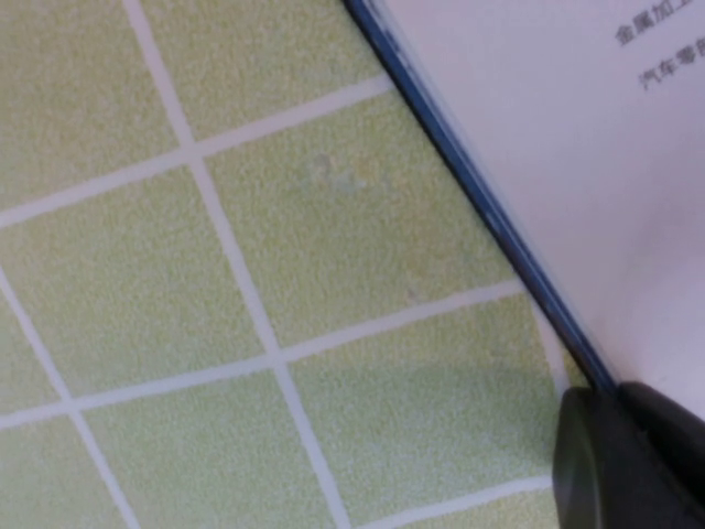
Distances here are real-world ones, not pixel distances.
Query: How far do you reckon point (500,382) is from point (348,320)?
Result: 30 millimetres
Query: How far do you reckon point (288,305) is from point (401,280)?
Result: 22 millimetres
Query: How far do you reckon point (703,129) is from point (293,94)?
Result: 66 millimetres
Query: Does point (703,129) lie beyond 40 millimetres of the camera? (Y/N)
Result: Y
